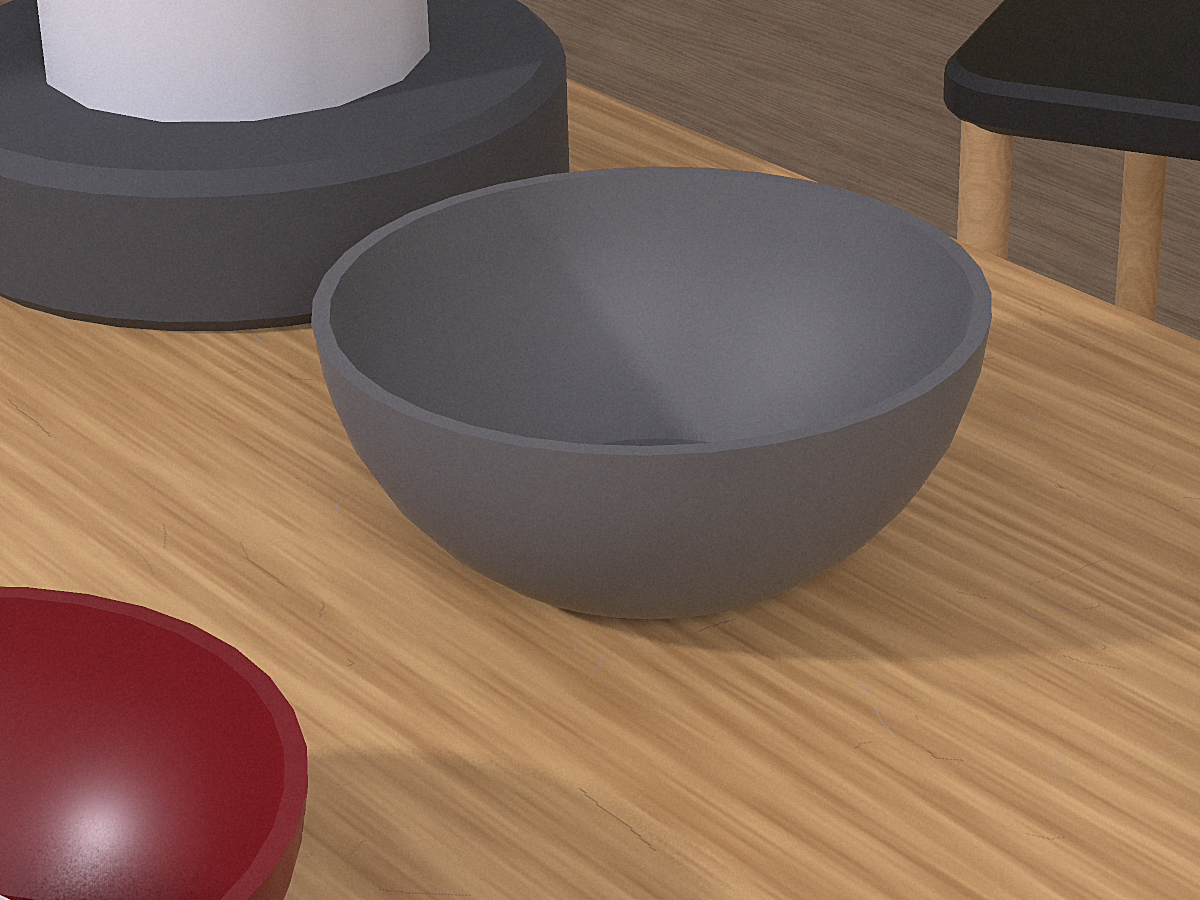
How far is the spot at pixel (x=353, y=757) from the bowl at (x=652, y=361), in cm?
I'd say 11.7 cm.
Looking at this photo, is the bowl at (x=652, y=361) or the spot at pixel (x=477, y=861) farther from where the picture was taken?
The bowl at (x=652, y=361) is further away.
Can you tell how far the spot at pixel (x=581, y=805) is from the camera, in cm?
Depth: 43.6 cm.
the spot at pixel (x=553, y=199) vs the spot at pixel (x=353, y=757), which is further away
The spot at pixel (x=553, y=199) is the farther one.
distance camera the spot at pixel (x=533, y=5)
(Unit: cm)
Close to 303.7 cm.
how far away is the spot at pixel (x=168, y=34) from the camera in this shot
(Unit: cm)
Its depth is about 58.5 cm.
